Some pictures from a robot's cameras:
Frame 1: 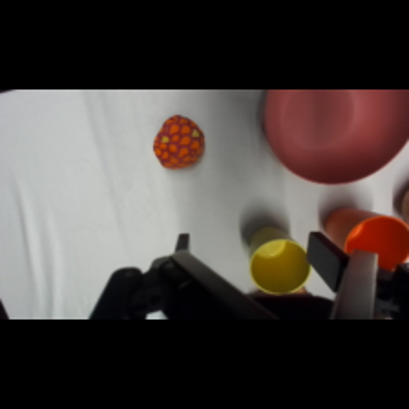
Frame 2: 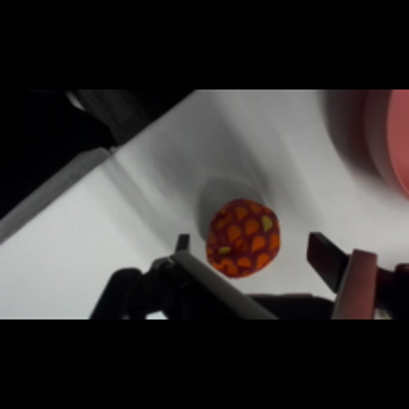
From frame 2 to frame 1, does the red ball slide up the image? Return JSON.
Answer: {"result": "yes"}
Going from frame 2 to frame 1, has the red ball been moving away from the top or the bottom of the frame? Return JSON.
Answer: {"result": "the bottom"}
